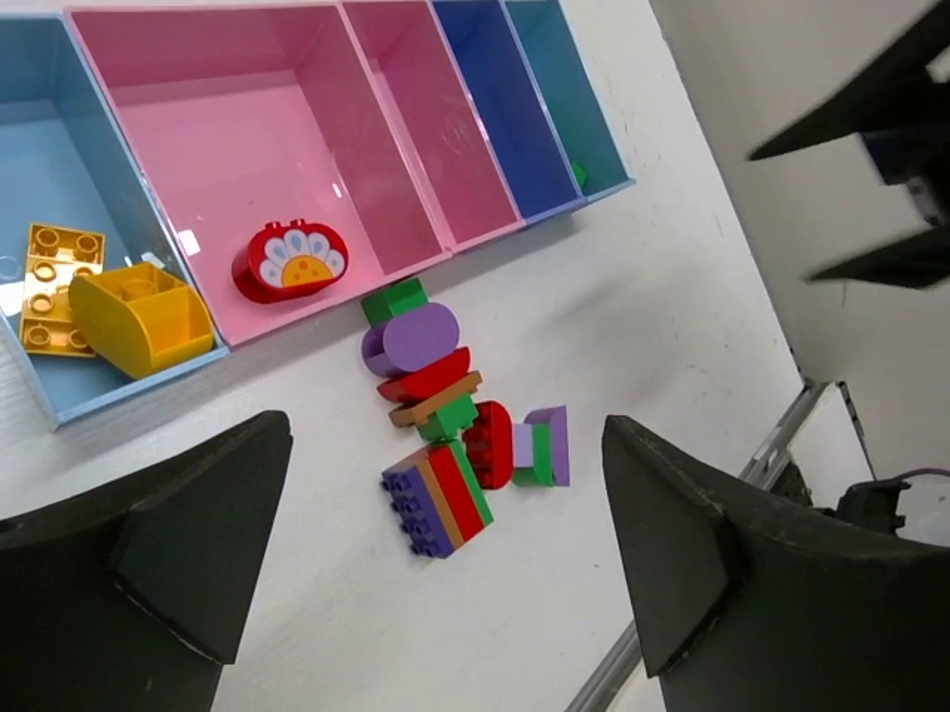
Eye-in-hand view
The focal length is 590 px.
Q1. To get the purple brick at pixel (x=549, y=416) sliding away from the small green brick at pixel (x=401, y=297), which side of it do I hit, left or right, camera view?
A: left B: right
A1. A

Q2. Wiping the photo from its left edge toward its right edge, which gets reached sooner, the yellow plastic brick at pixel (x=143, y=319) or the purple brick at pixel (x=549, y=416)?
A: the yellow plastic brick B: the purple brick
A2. A

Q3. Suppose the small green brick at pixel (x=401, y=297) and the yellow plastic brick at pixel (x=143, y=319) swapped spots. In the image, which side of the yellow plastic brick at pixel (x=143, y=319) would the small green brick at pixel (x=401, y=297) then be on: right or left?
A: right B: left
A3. B

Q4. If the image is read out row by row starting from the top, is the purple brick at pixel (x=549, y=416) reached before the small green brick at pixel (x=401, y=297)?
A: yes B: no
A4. B

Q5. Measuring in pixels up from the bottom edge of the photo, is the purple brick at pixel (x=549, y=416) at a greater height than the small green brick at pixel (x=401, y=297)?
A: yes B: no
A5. B

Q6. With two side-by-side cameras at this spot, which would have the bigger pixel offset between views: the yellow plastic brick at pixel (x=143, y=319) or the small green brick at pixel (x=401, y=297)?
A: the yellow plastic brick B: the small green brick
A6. A

